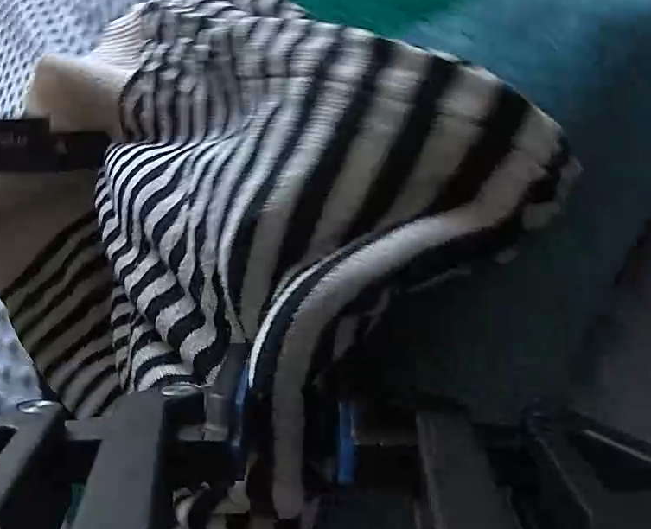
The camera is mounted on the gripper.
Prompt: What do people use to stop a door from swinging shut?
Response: A doorstop

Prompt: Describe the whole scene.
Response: A crumpled garment with black and white stripes fills much of the view, with part of it caught in a dark gripper at the bottom. A teal surface lies to the right, and a pale patterned fabric shows at the left edge.

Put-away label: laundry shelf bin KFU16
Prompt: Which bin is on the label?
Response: KFU16

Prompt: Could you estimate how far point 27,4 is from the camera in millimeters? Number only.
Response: 586

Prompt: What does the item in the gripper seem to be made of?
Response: Soft knit fabric

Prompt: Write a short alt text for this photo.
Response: A black-and-white striped garment is pinched between dark gripper fingers.

